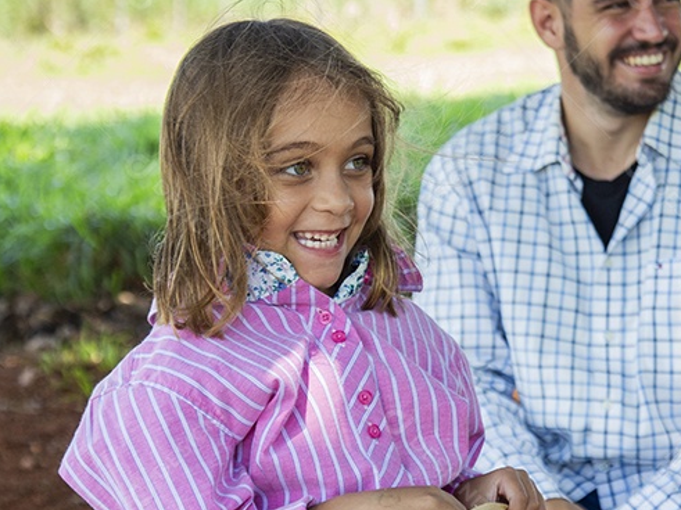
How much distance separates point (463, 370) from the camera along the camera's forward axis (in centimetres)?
187

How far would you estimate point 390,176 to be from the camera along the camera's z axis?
1.84 metres

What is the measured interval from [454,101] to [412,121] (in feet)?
23.6

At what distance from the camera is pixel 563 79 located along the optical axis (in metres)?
3.02

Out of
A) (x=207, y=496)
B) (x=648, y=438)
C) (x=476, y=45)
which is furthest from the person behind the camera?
(x=476, y=45)

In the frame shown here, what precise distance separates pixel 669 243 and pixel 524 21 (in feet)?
43.5

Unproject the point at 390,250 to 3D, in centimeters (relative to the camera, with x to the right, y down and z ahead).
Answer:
(6, -1, 182)

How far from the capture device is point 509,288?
287cm

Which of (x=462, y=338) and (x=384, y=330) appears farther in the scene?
(x=462, y=338)

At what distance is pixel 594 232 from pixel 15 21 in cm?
1463

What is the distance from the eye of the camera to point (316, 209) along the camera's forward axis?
167 cm

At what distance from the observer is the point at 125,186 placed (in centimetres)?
686

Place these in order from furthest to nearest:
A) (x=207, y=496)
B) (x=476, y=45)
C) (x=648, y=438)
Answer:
(x=476, y=45)
(x=648, y=438)
(x=207, y=496)

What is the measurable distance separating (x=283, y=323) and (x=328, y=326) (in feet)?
0.17

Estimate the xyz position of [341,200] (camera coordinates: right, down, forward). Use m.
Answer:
(0.00, -0.06, 1.67)

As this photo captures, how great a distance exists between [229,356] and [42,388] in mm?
3364

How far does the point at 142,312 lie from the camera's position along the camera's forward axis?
569cm

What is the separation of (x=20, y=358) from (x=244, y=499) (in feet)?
12.5

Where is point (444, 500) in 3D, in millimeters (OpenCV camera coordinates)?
(112, 264, 1535)

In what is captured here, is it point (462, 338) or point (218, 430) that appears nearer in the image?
point (218, 430)

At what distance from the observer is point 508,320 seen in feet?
9.40

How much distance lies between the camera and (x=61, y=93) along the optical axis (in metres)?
12.9

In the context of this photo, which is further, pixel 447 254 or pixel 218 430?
pixel 447 254
